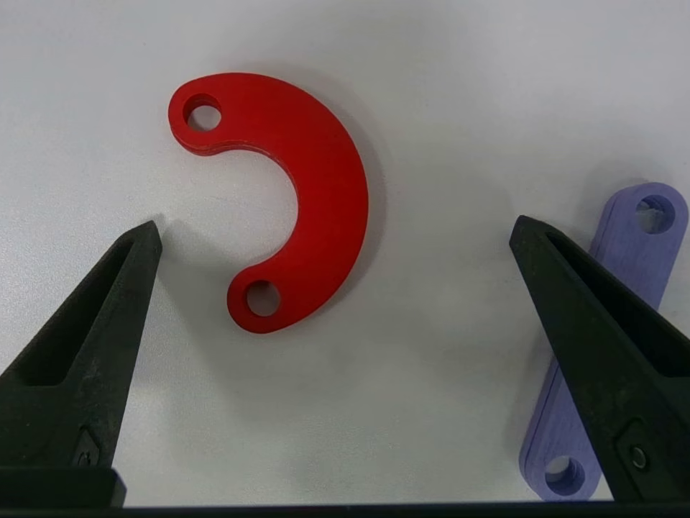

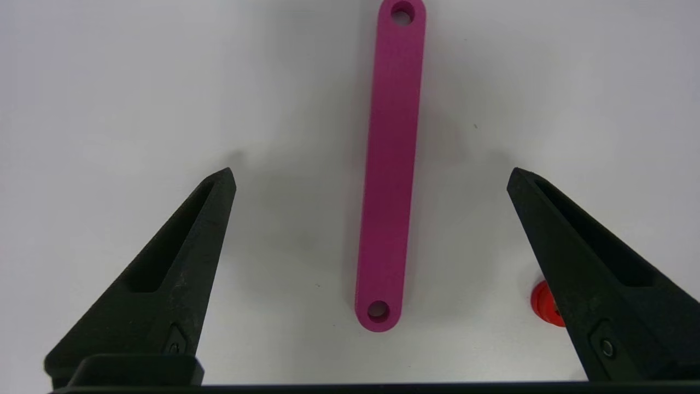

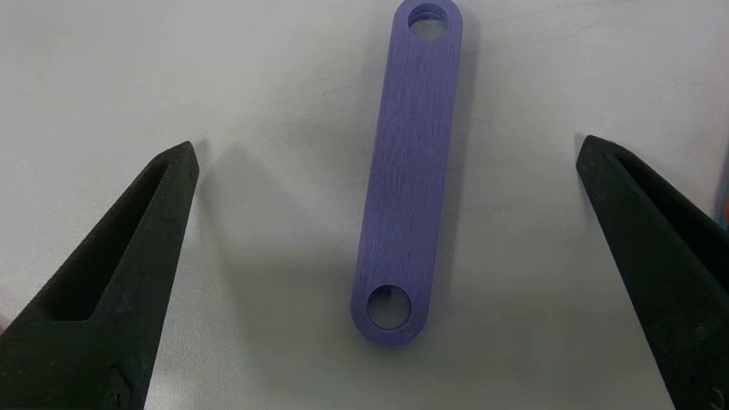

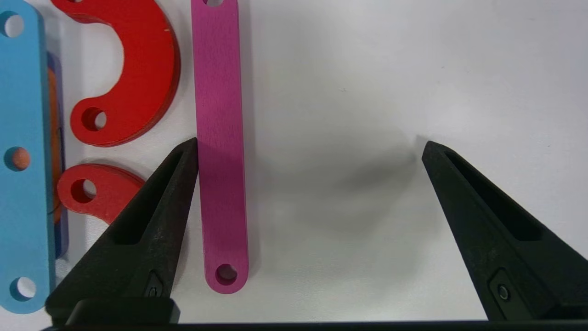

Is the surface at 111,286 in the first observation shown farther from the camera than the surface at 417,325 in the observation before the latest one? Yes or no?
no

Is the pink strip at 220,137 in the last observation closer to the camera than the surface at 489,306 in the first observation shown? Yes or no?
yes

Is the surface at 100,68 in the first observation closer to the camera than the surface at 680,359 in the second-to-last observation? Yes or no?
no

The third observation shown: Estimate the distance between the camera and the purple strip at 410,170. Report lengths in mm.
approx. 123 mm

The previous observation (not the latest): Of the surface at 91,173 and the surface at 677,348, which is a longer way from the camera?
the surface at 91,173

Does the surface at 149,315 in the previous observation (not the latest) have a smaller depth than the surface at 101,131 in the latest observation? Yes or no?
yes

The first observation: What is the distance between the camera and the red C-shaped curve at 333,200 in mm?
approx. 122 mm

